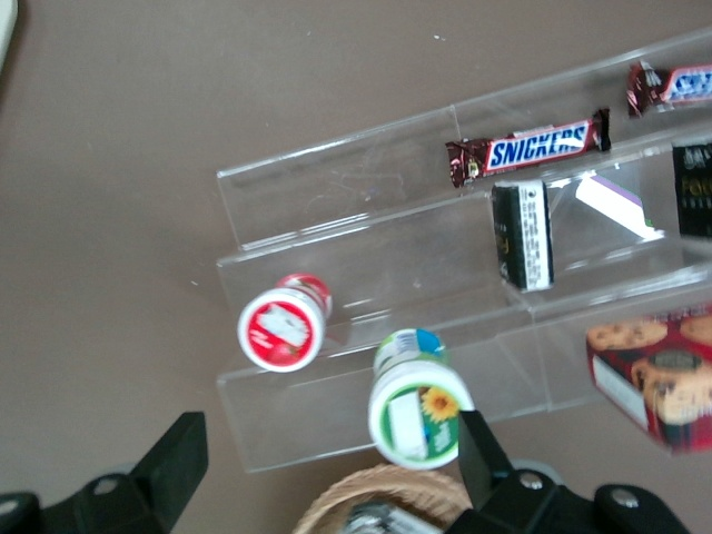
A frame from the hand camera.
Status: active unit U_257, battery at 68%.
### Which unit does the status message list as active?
Unit U_257

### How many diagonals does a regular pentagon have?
A regular pentagon has five diagonals.

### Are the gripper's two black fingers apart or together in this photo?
Apart, so it's open

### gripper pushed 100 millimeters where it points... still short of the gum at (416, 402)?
nope

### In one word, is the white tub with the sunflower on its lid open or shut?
Shut

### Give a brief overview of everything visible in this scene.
A clear plastic tiered rack lies on a plain brownish-grey surface, holding chocolate bars, small dark boxes and white tubs with colourful lids. A red box picturing cookies sits at the right, and a woven basket is at the bottom. Two black gripper fingers reach in from the lower edge.

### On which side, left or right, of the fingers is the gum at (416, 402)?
right

